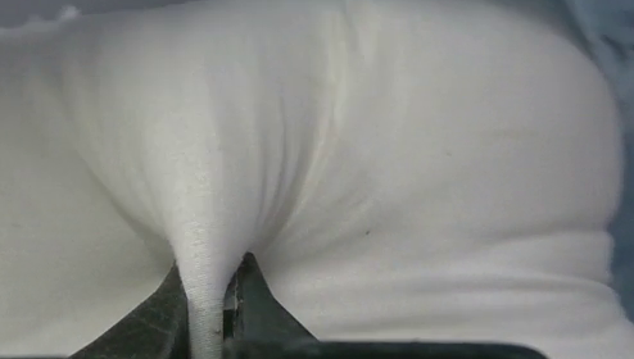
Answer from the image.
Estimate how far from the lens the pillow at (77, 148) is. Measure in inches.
5.9 in
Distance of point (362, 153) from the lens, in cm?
16.7 cm
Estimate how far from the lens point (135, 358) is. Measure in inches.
2.9 in
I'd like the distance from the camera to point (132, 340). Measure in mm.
80 mm
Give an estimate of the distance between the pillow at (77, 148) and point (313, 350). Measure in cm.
13.5 cm
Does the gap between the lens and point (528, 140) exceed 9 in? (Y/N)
N
